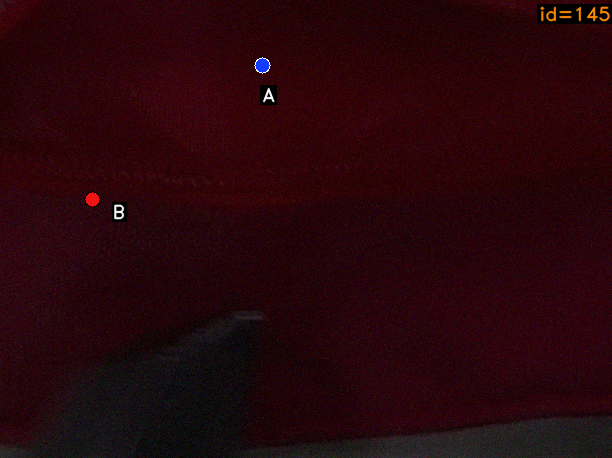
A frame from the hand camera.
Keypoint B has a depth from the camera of 4 inches.
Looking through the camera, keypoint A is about 4 inches away.
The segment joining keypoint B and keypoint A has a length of 1 inch.
